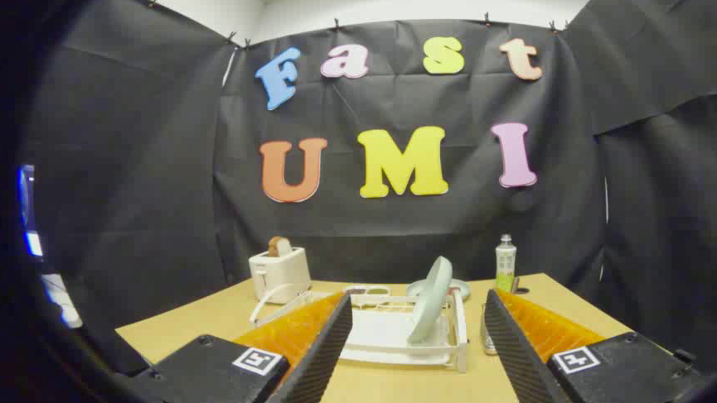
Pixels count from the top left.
the pale green plate at x=432, y=302 depth estimate ... 0.402 meters
the white dish rack at x=395, y=333 depth estimate ... 0.508 meters
the small green-labelled bottle at x=505, y=264 depth estimate ... 0.650 meters
the white toaster at x=279, y=272 depth estimate ... 0.723 meters
the spot at pixel x=443, y=212 depth estimate ... 0.960 meters
the spot at pixel x=334, y=50 depth estimate ... 1.061 meters
the spot at pixel x=522, y=309 distance from lens ... 0.102 meters
